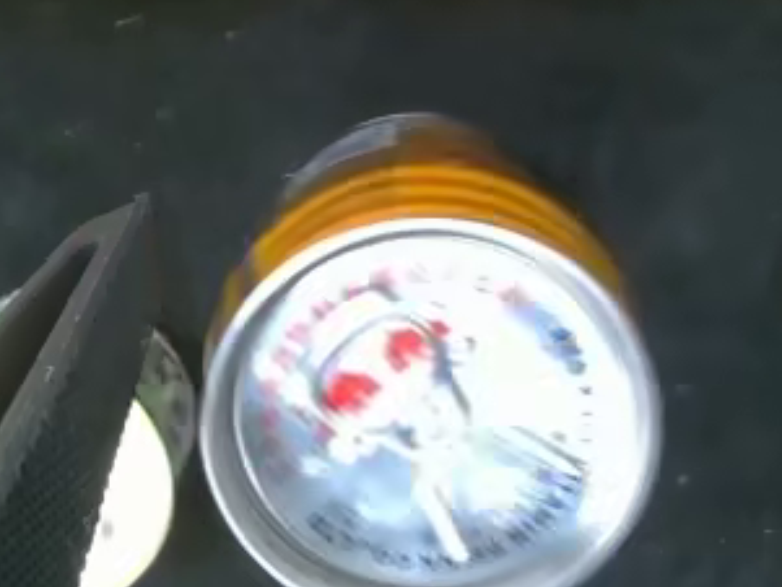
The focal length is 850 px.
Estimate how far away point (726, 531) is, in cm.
21.2
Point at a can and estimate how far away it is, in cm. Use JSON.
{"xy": [429, 437], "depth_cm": 11.3}
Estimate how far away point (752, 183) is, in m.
0.186
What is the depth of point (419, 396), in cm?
11.2
